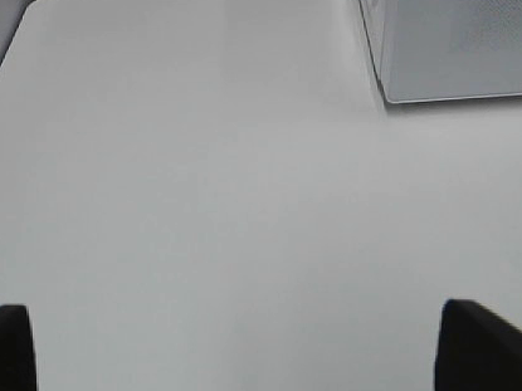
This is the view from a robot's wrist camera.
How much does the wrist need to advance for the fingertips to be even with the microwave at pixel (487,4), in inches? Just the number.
13

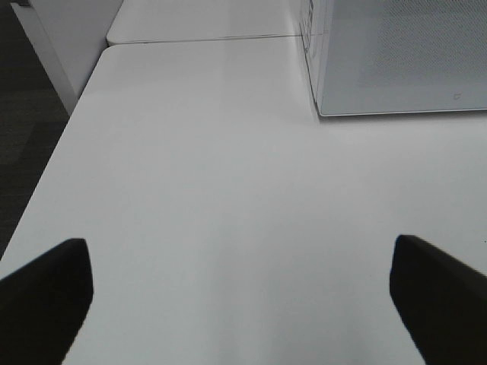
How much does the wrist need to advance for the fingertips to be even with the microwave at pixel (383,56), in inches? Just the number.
13

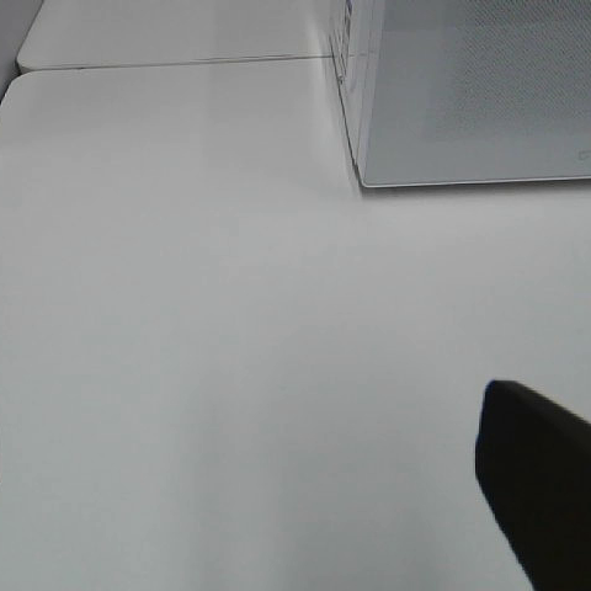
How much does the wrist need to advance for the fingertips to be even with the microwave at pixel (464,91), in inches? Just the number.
14

